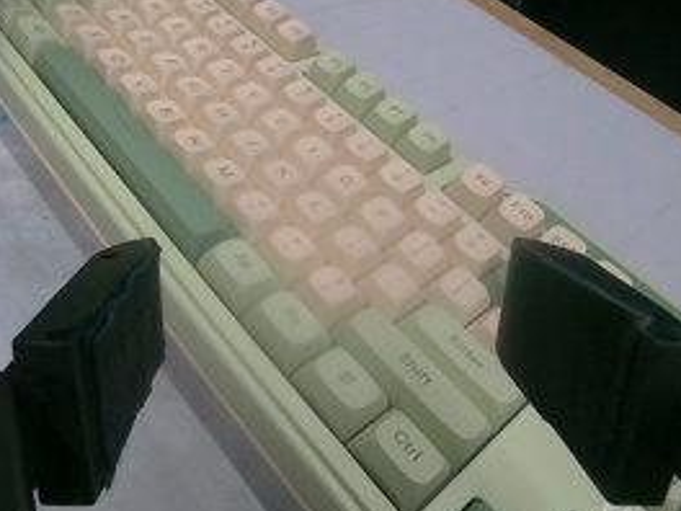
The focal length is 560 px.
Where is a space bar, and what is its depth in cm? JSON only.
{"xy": [174, 200], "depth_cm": 18.2}
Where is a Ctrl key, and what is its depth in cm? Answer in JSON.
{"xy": [401, 460], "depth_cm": 14.0}
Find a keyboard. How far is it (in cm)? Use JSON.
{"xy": [225, 143], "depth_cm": 21.0}
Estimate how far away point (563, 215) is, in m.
0.22
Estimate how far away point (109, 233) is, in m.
0.19
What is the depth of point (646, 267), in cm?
27.0
